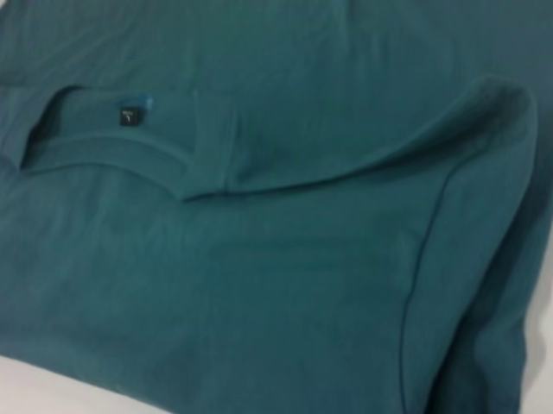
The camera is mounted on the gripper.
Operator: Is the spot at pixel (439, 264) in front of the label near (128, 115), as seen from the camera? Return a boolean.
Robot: true
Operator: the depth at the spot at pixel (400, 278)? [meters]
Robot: 0.253 m.
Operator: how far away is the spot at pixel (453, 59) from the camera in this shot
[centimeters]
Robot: Depth: 31.6 cm.
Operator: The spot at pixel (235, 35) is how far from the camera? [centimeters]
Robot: About 39.6 cm.
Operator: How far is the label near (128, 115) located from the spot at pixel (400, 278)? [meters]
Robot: Somewhere around 0.240 m.
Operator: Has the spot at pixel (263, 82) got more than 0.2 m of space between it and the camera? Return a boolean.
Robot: true
